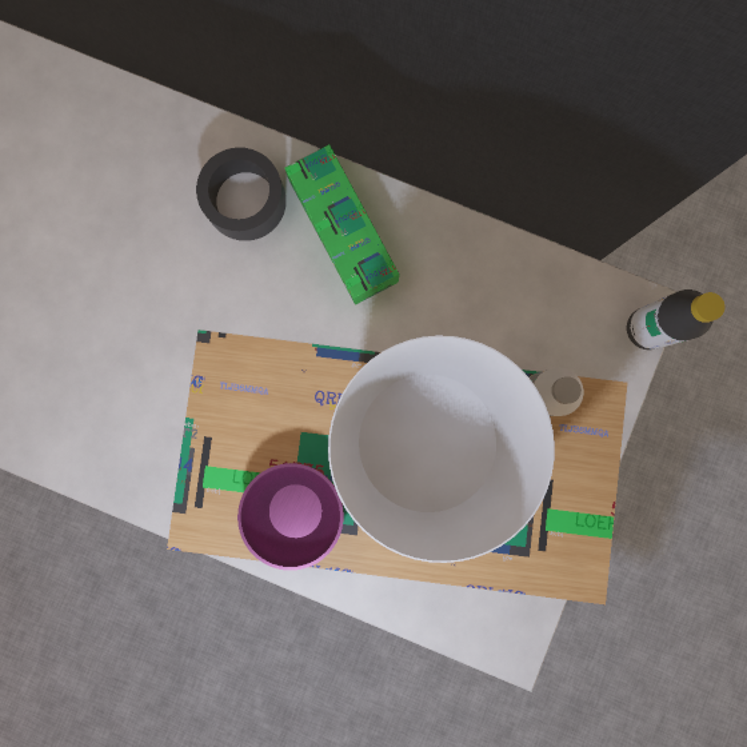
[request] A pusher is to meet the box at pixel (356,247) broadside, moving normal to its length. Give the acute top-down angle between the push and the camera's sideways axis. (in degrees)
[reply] approx. 25 degrees
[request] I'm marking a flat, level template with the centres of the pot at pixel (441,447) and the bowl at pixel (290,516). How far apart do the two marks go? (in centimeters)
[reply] approx. 19 cm
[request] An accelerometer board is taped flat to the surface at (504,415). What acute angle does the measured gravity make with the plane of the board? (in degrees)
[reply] approx. 11 degrees
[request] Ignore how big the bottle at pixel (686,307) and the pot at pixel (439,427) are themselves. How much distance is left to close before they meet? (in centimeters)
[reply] approx. 18 cm
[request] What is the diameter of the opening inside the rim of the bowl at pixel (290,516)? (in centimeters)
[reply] approx. 12 cm
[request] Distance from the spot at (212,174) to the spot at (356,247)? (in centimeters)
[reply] approx. 20 cm
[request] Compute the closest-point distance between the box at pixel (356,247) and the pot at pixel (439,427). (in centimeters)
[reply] approx. 10 cm
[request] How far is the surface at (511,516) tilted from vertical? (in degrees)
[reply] approx. 4 degrees
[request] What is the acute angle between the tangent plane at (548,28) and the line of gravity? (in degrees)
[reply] approx. 0 degrees
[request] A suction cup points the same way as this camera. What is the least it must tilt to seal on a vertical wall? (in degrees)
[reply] approx. 86 degrees
